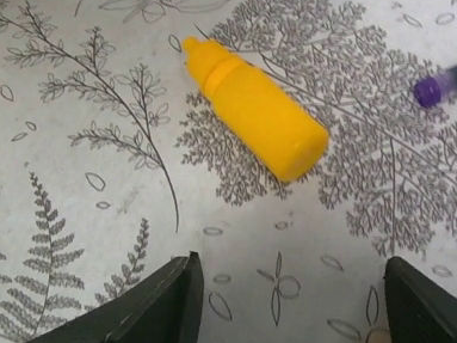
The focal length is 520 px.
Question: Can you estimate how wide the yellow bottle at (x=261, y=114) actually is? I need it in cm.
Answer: 2.0 cm

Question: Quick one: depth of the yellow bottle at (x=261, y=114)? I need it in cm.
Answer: 15.8 cm

